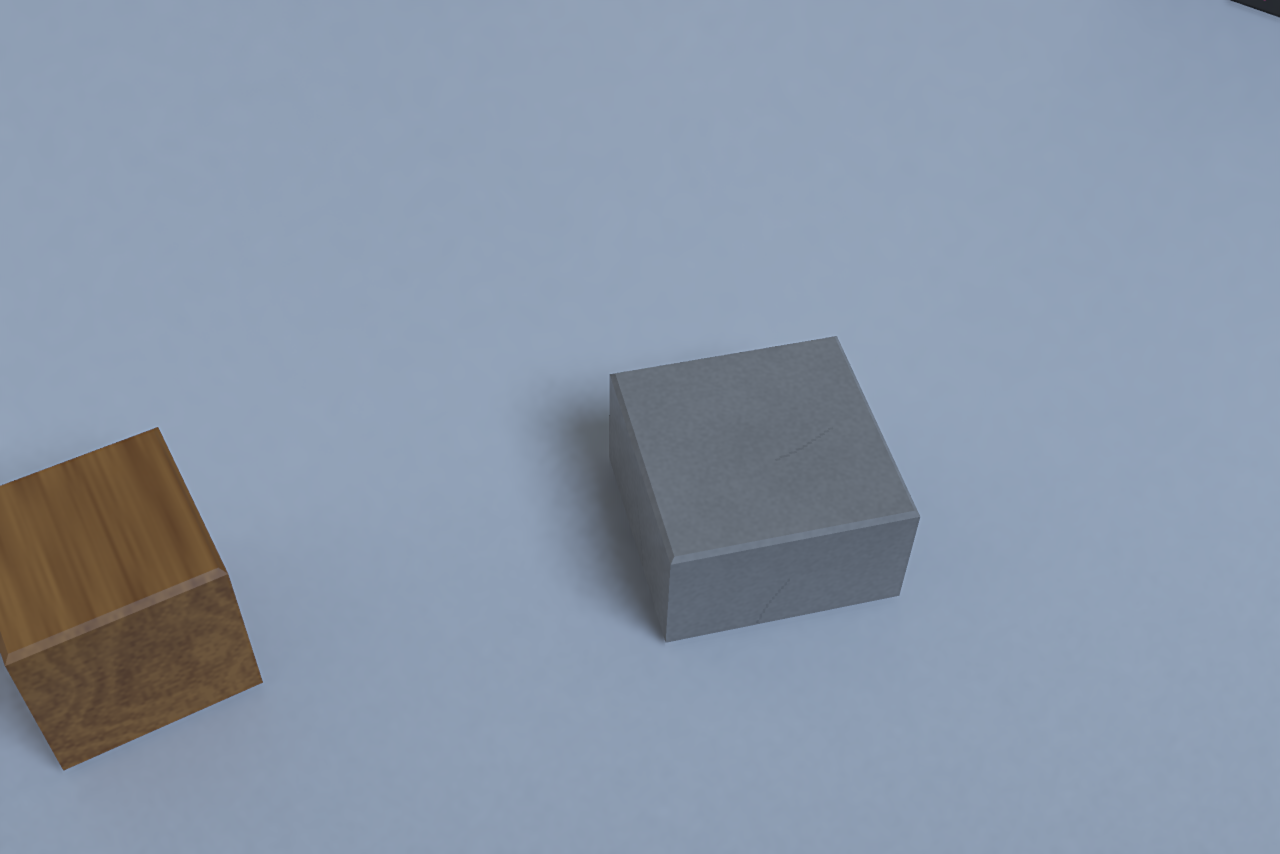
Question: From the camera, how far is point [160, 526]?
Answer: about 183 mm

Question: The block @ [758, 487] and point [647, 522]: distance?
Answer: about 16 mm

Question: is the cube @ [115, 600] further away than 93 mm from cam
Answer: yes

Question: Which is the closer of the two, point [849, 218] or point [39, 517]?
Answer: point [39, 517]

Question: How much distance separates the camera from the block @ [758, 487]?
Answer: about 198 mm

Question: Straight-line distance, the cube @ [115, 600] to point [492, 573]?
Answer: about 54 mm

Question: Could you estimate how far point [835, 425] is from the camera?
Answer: about 205 mm

